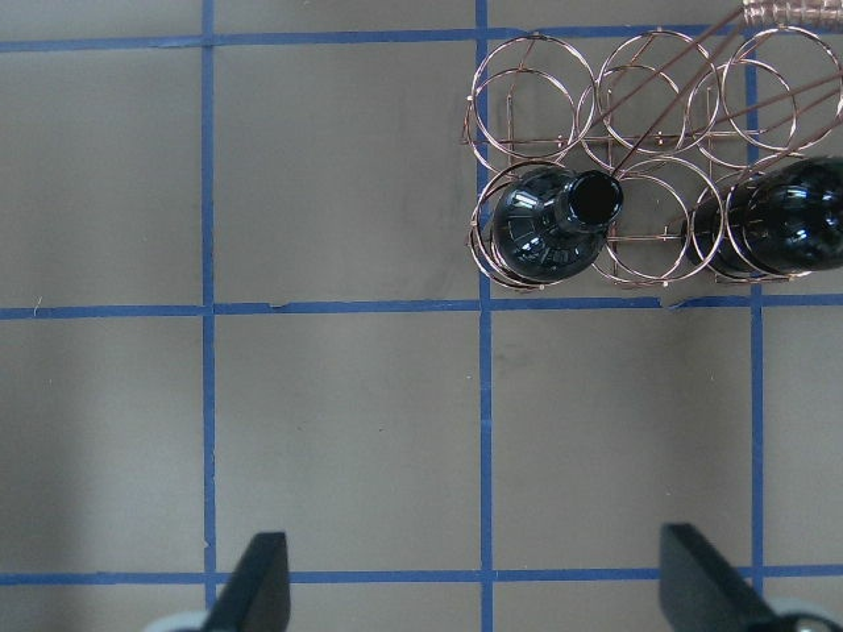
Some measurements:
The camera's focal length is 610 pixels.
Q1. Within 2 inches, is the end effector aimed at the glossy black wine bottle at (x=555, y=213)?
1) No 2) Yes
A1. 1) No

